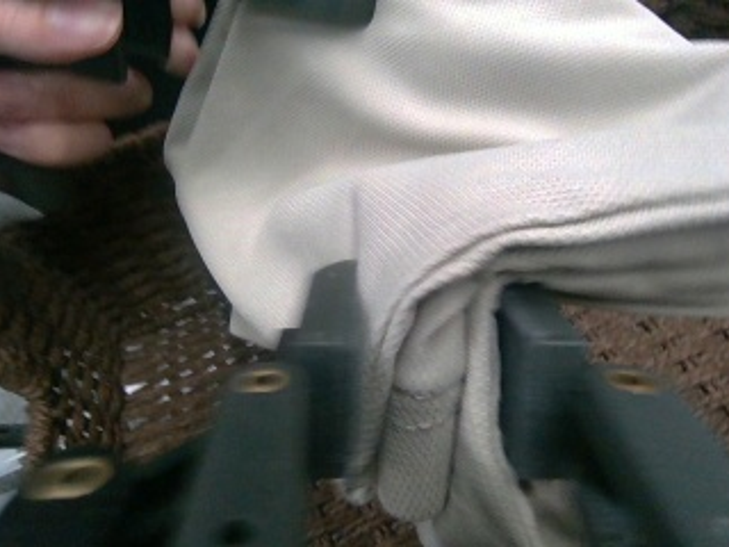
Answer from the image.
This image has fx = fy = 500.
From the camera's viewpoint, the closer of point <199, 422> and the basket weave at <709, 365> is the basket weave at <709, 365>.
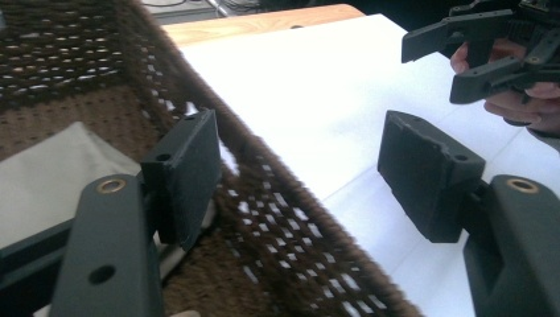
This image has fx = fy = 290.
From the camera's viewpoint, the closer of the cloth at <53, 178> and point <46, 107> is the cloth at <53, 178>.
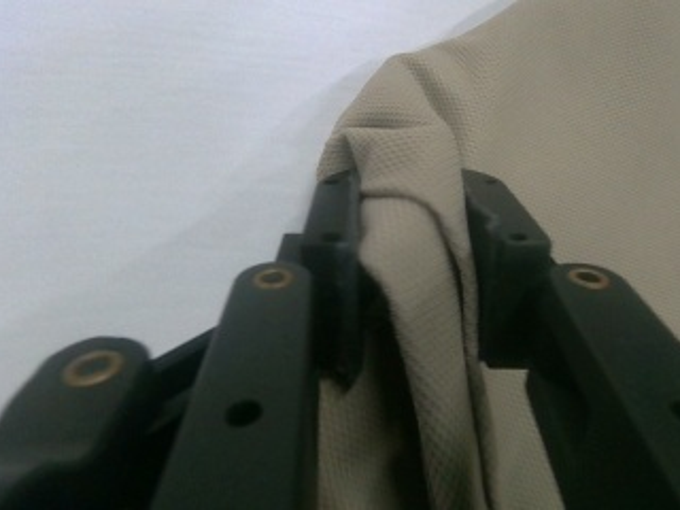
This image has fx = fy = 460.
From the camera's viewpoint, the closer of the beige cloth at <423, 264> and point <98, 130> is the beige cloth at <423, 264>.
